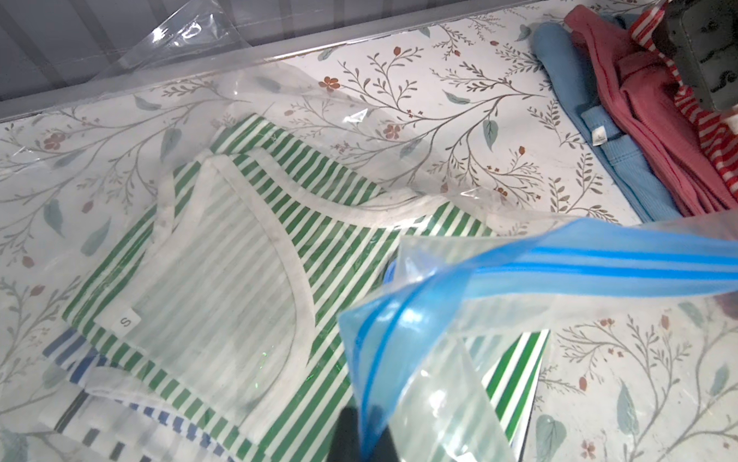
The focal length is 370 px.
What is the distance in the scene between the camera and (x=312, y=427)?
0.223m

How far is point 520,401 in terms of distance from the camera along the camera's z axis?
0.232 metres

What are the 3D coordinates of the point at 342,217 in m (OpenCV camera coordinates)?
(-0.021, -0.010, 0.279)

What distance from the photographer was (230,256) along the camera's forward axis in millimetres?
258

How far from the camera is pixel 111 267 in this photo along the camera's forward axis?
244mm

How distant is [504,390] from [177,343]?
207mm

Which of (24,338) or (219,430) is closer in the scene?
(219,430)

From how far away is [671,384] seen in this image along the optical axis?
0.867ft

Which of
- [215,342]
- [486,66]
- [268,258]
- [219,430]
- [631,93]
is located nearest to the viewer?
[219,430]

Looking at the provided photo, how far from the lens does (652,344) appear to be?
0.897ft

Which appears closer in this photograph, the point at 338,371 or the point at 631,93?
the point at 338,371

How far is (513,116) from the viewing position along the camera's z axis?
1.121 ft

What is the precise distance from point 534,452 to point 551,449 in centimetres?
1.2

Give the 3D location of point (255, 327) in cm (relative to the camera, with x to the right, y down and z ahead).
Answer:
(-7.6, 5.9, 24.4)

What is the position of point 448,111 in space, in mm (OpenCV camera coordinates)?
(73, -104, 339)

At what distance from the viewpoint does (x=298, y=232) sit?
272 mm

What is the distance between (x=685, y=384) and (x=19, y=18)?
565mm

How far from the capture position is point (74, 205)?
10.92 inches

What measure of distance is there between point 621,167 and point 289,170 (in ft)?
0.904

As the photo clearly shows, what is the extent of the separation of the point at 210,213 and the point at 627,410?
31.4 centimetres

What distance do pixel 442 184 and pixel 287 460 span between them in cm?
21.7

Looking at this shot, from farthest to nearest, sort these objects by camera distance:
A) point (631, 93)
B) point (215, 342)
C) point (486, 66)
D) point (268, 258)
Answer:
point (486, 66), point (631, 93), point (268, 258), point (215, 342)
